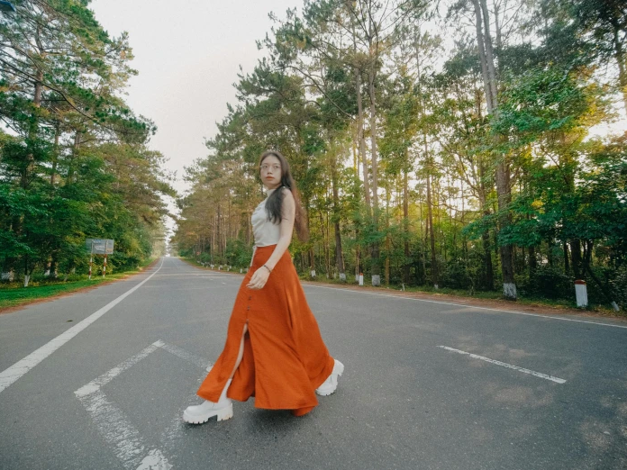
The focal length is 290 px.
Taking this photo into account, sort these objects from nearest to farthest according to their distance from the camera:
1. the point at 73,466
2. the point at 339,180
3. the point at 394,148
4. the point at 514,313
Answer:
the point at 73,466, the point at 514,313, the point at 394,148, the point at 339,180

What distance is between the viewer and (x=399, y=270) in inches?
862

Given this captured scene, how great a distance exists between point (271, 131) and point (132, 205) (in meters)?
16.3

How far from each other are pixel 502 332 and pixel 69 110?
19.6 metres

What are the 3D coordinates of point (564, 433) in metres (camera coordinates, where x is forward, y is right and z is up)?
(2.05, 1.75, -1.39)

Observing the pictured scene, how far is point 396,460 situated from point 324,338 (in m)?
2.79

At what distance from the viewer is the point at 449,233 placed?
22718mm

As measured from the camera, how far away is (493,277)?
1709cm

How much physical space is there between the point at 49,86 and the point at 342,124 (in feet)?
53.0

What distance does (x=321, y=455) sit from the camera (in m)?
1.79

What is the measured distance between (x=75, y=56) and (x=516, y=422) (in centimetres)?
1565

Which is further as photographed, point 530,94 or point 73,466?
point 530,94

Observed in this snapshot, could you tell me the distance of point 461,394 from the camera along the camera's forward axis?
2.64 m

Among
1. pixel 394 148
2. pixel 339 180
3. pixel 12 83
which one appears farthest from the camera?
pixel 339 180

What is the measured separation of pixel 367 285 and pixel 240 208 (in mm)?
21336

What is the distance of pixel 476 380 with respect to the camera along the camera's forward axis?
296 cm

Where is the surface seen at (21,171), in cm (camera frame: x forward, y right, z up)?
(1311, -1378, 300)

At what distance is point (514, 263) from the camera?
18.2 meters

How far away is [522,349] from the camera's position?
4.06 m

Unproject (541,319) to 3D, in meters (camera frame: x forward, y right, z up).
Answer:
(6.51, 5.08, -1.87)

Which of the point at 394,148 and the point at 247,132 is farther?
the point at 247,132

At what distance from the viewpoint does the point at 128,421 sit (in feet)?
7.01

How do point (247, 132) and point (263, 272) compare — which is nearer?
point (263, 272)
